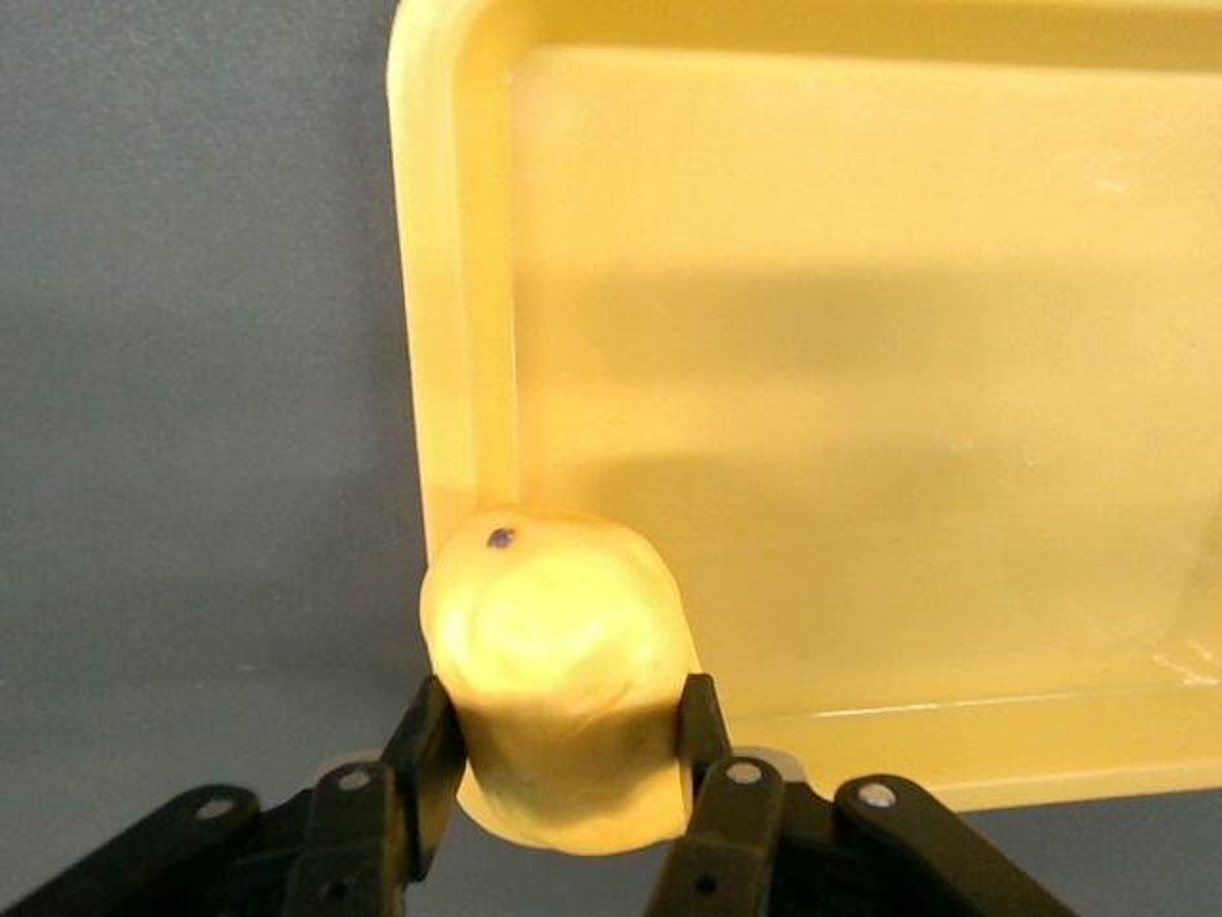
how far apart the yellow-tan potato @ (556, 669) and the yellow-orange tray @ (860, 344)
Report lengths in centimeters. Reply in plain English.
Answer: The distance from the yellow-tan potato @ (556, 669) to the yellow-orange tray @ (860, 344) is 13.7 centimeters.
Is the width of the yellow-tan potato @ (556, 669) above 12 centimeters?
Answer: no
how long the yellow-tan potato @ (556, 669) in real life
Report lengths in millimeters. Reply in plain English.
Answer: Tip to tip, the yellow-tan potato @ (556, 669) measures about 76 millimeters.
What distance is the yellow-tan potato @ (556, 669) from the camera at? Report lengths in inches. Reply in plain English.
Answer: The distance from the camera to the yellow-tan potato @ (556, 669) is 5.4 inches.
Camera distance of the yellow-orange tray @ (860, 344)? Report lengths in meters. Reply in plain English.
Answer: Along the camera's viewing axis, the yellow-orange tray @ (860, 344) is 0.217 meters out.
